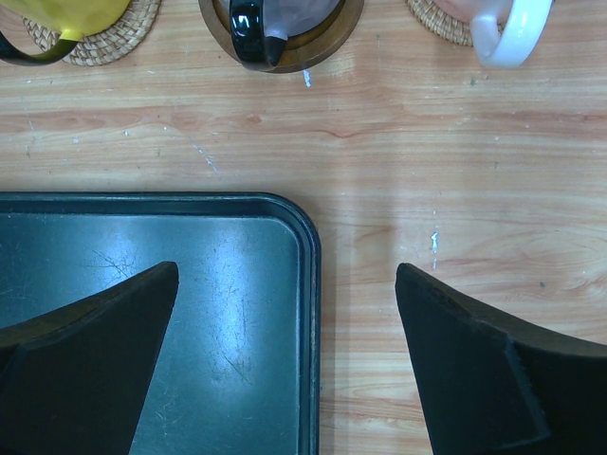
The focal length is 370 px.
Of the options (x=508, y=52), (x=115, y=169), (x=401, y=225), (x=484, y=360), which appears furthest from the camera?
(x=115, y=169)

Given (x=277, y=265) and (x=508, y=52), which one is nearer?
(x=508, y=52)

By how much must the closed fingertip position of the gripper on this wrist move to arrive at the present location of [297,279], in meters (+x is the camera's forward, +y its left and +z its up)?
(0.098, -0.004, -0.017)

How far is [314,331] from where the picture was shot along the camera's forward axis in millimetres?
224

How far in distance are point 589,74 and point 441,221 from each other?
4.91 inches

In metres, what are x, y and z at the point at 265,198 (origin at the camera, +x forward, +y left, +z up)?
(0.223, 0.022, 0.016)

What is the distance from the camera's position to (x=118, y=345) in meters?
0.103

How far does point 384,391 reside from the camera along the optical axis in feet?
0.804

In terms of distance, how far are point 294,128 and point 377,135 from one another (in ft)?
0.180

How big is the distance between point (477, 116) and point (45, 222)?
308mm

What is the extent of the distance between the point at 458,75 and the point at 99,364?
243 millimetres

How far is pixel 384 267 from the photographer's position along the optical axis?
24.2 cm

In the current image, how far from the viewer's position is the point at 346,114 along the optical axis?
0.241 metres

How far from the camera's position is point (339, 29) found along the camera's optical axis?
0.230 meters

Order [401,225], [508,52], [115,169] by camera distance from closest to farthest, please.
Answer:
[508,52], [401,225], [115,169]

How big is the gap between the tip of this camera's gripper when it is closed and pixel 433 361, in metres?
0.064

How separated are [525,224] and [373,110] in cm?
12.1

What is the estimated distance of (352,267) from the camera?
0.244 metres

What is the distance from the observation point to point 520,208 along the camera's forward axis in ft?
0.756

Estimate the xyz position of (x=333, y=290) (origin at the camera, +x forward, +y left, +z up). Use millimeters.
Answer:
(247, -22, -44)

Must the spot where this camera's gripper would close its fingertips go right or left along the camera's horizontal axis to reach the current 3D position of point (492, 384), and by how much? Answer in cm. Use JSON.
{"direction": "right", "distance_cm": 4.7}

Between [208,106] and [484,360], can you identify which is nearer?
[484,360]

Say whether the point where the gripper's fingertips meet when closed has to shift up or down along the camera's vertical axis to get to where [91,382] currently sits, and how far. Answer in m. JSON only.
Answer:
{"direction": "down", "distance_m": 0.019}

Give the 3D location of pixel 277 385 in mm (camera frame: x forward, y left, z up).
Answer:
(252, 16, -110)

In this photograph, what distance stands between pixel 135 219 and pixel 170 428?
0.500 ft

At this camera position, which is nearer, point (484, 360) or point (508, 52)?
point (484, 360)

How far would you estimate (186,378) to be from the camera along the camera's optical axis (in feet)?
0.852
